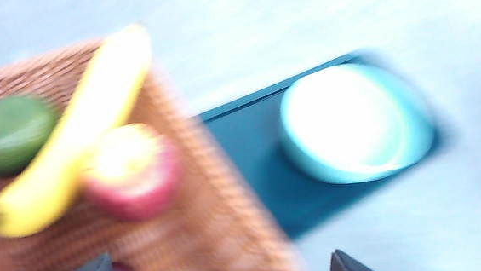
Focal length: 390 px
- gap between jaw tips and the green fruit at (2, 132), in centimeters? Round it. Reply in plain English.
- Measured at the fingertips, my distance to the green fruit at (2, 132) is 25 cm.
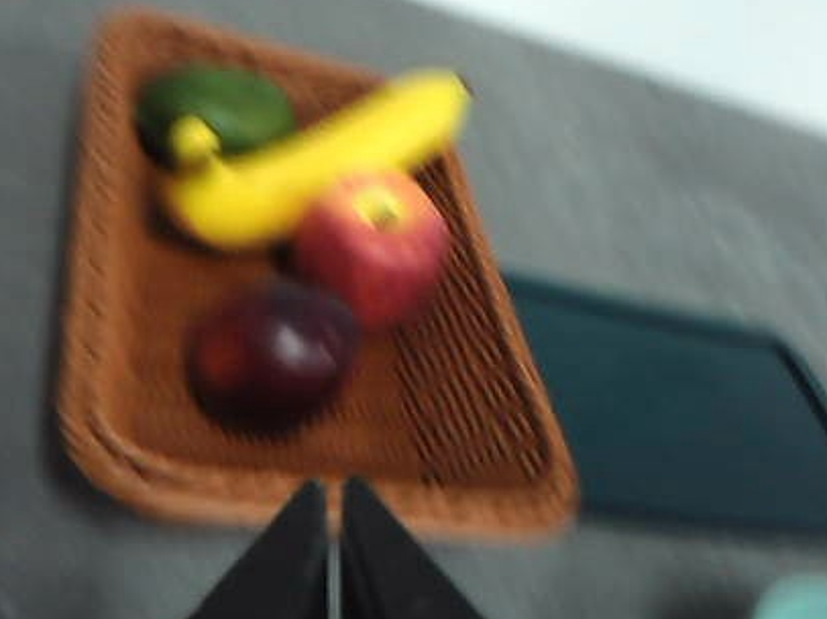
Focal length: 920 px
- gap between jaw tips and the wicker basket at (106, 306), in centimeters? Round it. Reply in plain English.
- Measured at the fingertips, my distance to the wicker basket at (106, 306) is 22 cm.
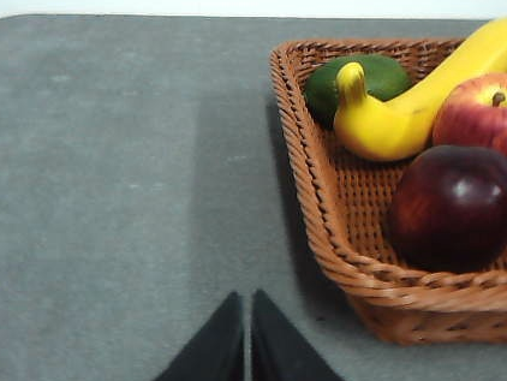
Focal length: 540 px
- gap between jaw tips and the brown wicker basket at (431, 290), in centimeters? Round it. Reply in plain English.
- Measured at the fingertips, my distance to the brown wicker basket at (431, 290) is 11 cm.
